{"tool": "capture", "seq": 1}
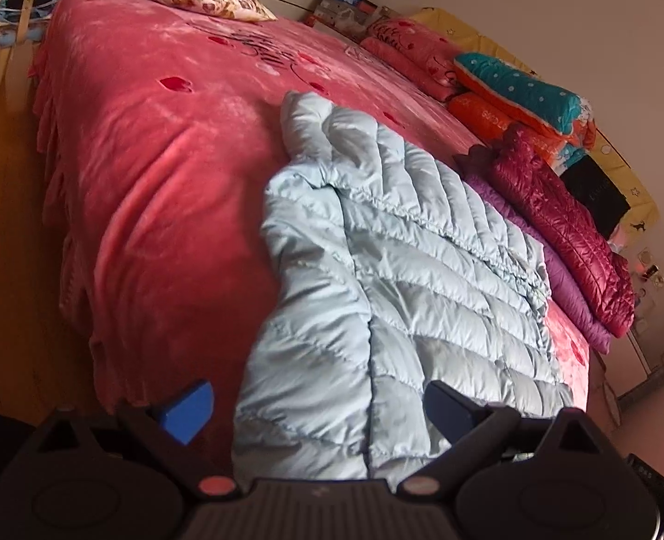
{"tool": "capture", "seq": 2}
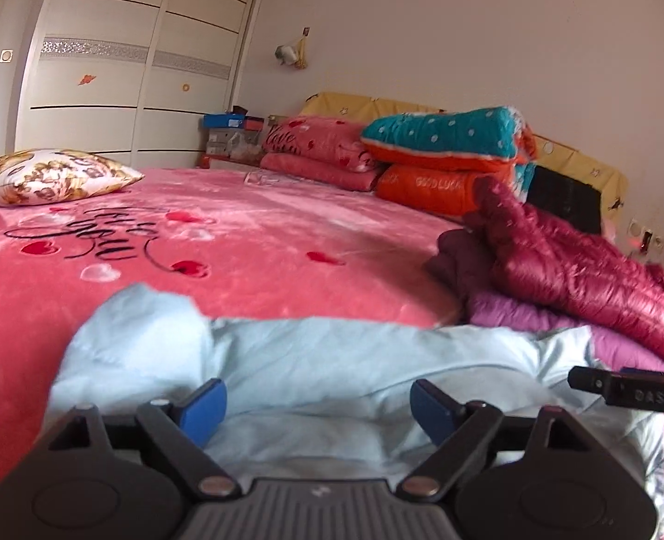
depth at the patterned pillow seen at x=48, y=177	445mm
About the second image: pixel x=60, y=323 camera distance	198mm
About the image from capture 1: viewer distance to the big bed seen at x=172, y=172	231mm
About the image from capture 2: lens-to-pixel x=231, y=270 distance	364mm
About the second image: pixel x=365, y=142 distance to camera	1369mm
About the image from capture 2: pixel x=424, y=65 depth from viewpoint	1677mm
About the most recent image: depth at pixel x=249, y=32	2208mm
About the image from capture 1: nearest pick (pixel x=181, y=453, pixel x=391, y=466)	pixel x=181, y=453
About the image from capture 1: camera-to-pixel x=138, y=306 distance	192mm
